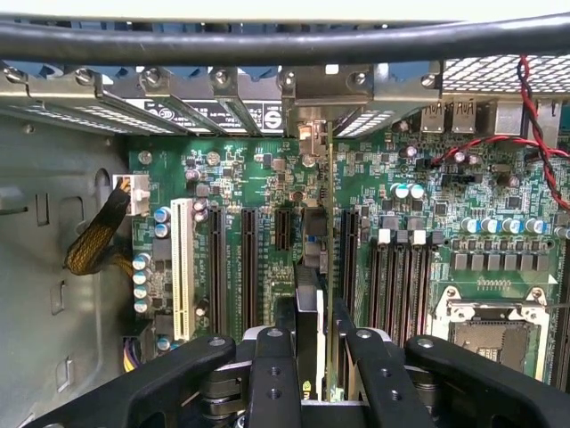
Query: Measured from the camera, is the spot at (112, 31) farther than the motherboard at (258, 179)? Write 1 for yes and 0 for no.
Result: 0
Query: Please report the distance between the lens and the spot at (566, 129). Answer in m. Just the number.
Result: 0.209
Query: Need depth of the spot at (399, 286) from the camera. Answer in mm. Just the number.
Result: 221
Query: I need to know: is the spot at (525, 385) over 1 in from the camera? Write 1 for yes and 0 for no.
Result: 1
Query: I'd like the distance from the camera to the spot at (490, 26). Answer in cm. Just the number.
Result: 6.2
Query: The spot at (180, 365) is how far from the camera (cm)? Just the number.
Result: 9.0
